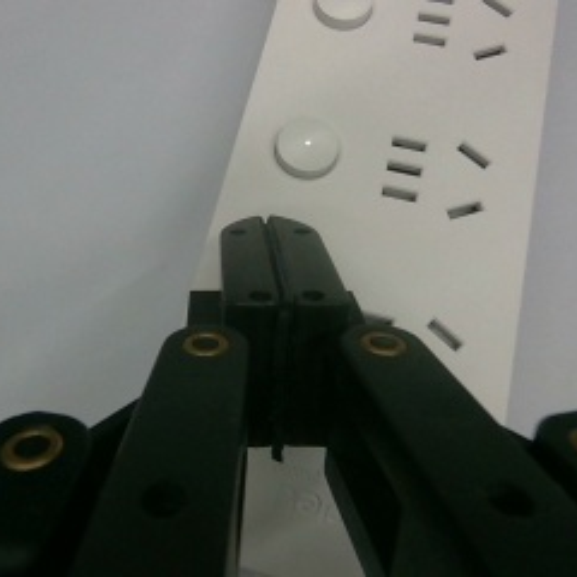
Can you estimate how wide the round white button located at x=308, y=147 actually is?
1.4 cm
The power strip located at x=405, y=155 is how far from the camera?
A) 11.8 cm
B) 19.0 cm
A
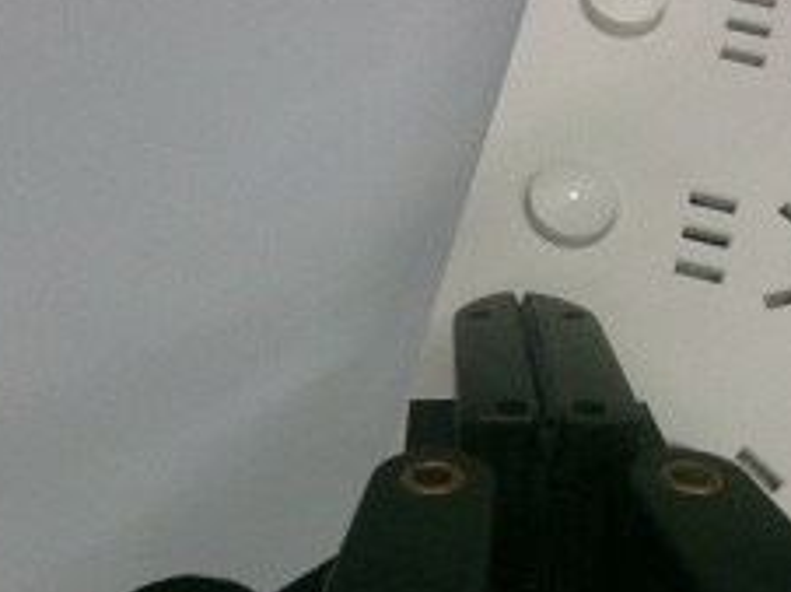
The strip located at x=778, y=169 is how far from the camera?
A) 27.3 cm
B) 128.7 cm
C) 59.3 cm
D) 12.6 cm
D
